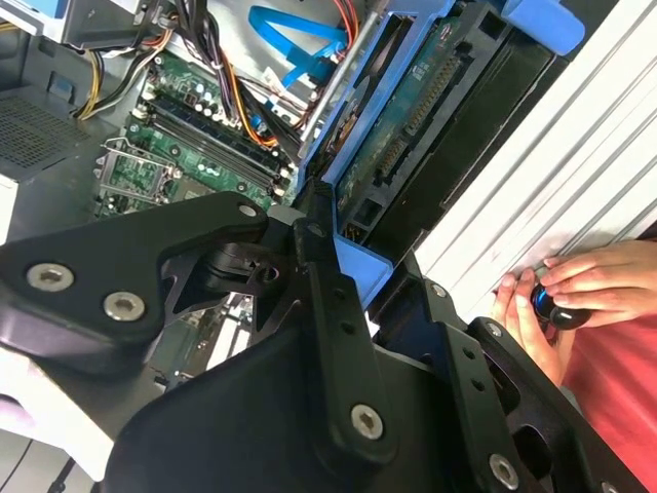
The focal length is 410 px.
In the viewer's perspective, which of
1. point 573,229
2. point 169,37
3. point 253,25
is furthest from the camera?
point 573,229

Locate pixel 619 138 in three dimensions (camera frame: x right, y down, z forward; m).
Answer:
(0.298, -0.107, 0.409)

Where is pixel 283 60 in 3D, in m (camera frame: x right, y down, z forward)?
(-0.041, -0.174, 0.384)

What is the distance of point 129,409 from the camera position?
0.065m

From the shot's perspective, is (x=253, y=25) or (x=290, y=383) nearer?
(x=290, y=383)

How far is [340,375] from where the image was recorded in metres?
0.071

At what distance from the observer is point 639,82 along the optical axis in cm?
38.3

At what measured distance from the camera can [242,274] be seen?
0.364 ft

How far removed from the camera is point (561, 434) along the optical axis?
93 millimetres

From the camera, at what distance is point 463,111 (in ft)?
0.352

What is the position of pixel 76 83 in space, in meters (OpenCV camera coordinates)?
(-0.244, -0.156, 0.392)

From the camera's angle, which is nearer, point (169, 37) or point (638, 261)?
point (169, 37)

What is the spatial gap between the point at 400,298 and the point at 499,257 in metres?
0.393

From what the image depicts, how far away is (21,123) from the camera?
1.094 feet

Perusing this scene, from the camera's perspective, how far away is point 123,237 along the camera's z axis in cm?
8.2

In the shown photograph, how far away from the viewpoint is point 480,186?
0.439 m

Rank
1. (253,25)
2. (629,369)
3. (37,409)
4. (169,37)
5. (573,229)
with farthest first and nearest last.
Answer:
(629,369)
(573,229)
(169,37)
(253,25)
(37,409)

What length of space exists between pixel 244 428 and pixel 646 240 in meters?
0.558

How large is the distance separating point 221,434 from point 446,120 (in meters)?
0.092

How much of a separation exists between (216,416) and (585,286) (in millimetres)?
467

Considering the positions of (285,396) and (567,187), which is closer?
(285,396)

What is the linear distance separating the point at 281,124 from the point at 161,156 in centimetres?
15.0

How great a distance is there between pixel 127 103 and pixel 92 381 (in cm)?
40.3
